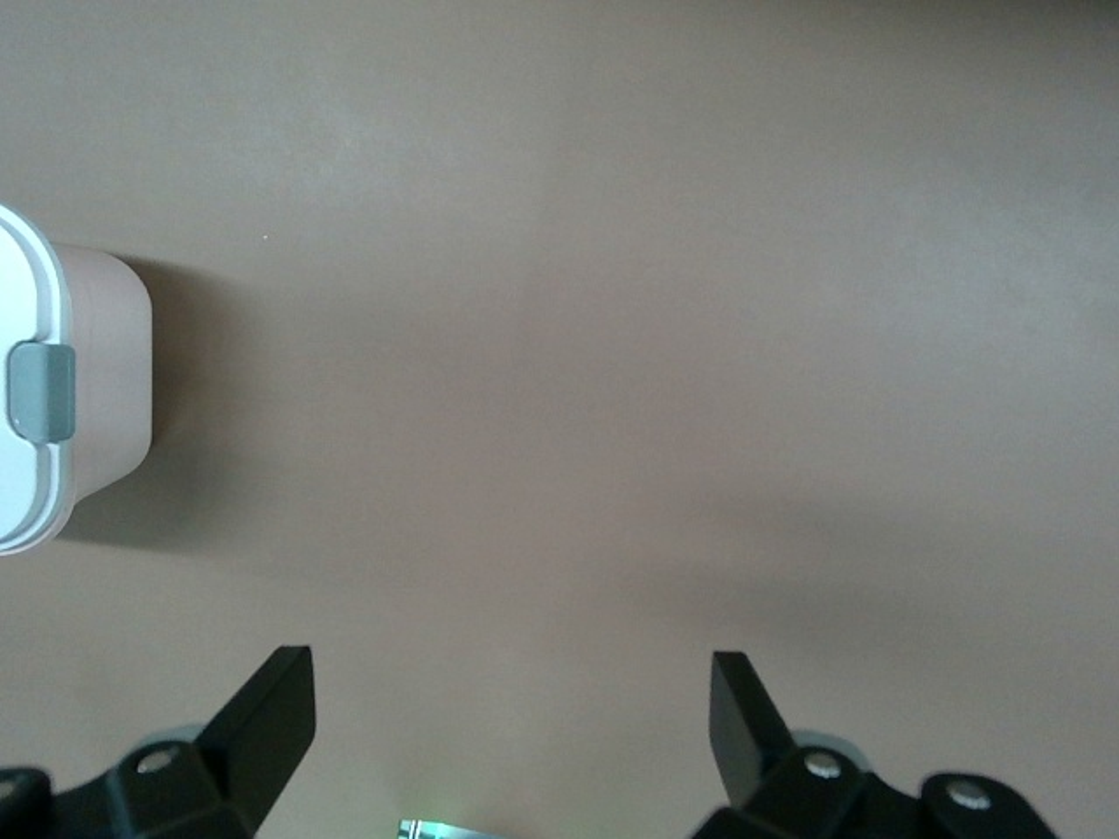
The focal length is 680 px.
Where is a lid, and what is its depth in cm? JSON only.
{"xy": [37, 359], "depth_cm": 43.1}
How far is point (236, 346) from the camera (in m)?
0.585
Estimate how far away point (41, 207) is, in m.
0.566
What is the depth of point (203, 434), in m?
0.600
